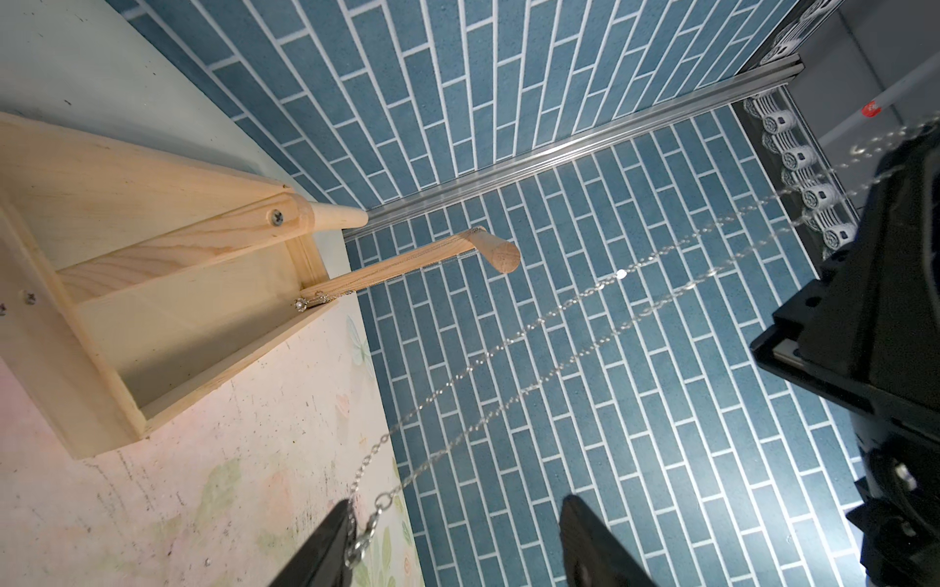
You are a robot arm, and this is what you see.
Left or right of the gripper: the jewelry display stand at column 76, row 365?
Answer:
left
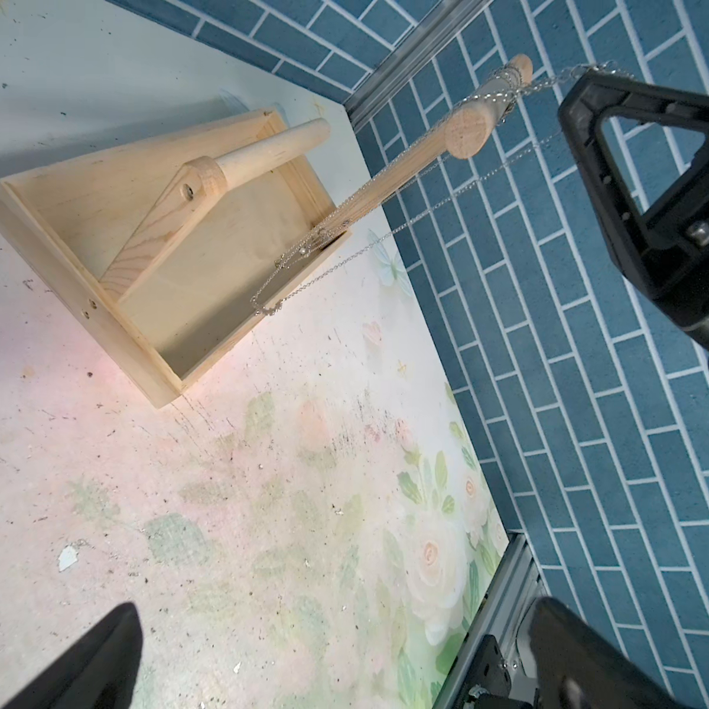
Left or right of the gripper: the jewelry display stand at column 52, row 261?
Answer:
left
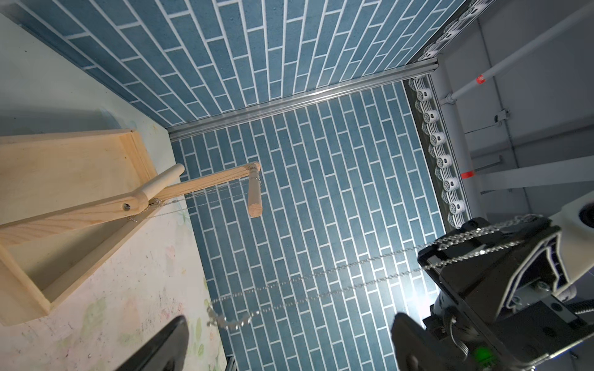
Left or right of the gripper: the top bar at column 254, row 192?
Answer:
left
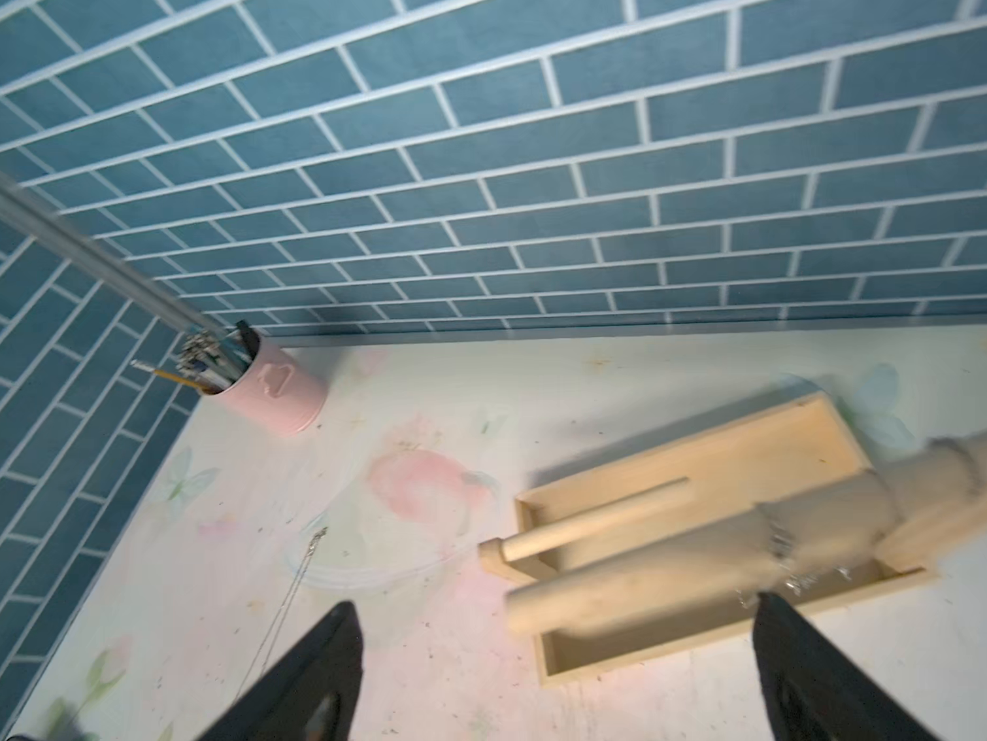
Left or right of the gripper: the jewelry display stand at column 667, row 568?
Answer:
right
